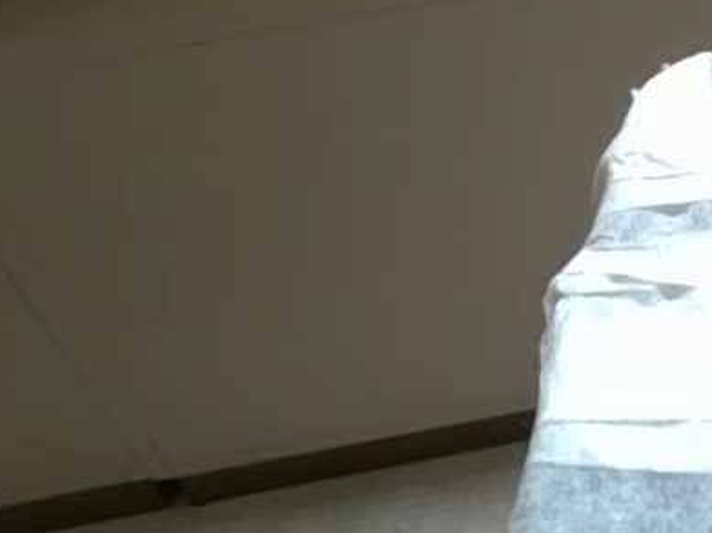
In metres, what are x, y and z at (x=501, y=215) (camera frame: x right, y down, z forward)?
(0.084, -0.029, 0.673)

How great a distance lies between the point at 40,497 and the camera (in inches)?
34.21

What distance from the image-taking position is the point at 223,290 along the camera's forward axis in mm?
716

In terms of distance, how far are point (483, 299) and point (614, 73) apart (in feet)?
0.60

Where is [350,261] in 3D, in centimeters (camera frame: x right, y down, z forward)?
(0.0, -0.3, 69.8)

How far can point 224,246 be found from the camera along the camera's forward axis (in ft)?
2.26

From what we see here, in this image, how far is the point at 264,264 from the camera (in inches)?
27.58

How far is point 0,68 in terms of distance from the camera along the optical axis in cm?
60.2

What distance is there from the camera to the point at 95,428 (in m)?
0.81

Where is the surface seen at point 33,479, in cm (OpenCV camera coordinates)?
(-20.1, 13.6, 84.9)

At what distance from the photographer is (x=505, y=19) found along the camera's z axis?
0.57 meters

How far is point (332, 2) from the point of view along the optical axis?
573 mm

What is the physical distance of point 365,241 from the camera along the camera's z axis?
0.69 meters
